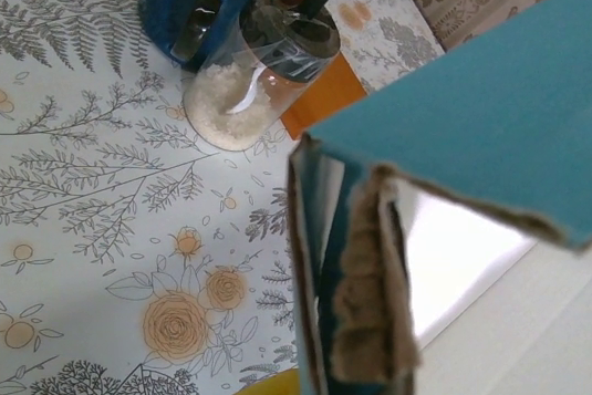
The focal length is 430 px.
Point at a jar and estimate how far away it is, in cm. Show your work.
Position in the image: (276, 51)
Edges: (224, 42), (299, 95)
Size in the image = √((299 - 224)² + (95 - 42)²) = 92 px
Physical size ≈ 5.6 cm
Depth = focal length × physical size / size in the image = 430 × 5.6 / 92 = 26.2 cm
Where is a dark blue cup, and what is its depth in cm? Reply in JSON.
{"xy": [189, 6], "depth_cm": 27.6}
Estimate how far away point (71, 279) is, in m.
0.229
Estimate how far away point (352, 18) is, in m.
0.539
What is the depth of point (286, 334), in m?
0.298
